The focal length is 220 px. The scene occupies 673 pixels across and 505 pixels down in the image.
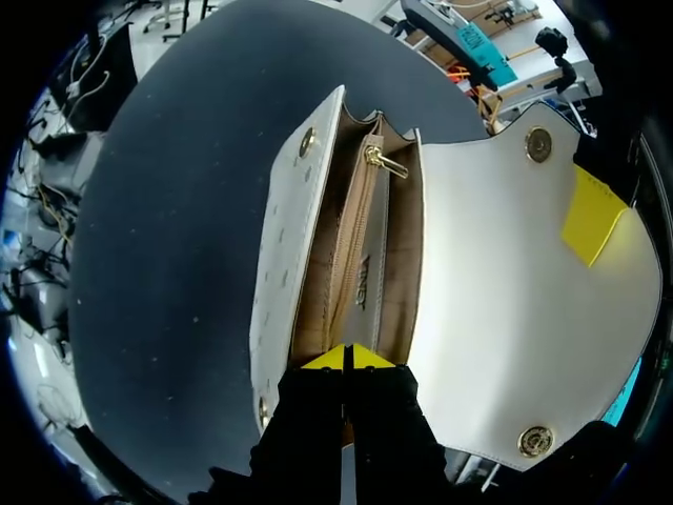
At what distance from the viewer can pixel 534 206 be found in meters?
0.081

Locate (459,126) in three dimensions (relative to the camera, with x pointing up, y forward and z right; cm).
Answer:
(29.1, 37.5, 24.0)

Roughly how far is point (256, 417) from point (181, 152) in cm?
26.4

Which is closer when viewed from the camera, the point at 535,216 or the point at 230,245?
the point at 535,216

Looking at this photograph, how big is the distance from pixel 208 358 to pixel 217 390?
3.4cm

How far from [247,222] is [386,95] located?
285 millimetres

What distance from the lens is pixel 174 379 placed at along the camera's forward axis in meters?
0.133

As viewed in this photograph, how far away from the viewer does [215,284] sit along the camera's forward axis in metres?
0.163

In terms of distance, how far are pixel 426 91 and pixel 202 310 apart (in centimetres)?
50.8

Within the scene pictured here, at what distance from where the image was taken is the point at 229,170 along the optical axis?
0.171 meters

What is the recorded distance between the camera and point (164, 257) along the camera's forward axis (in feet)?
0.461

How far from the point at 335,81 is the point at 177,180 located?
23.5 centimetres

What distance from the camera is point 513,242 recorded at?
0.099 meters

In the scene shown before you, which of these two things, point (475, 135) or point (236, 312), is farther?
point (475, 135)

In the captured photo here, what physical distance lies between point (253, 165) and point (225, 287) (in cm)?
11.4

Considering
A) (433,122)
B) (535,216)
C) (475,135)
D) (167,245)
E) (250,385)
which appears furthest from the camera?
(475,135)

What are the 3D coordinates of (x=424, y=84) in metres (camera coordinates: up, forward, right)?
(0.363, 0.332, 0.156)

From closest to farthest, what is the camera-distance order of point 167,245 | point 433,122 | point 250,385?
point 167,245
point 250,385
point 433,122

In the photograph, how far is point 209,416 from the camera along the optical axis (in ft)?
0.470

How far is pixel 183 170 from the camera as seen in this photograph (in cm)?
14.8

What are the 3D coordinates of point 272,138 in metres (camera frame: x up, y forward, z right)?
(0.124, 0.191, -0.076)

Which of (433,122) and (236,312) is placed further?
(433,122)

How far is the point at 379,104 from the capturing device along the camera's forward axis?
0.862ft
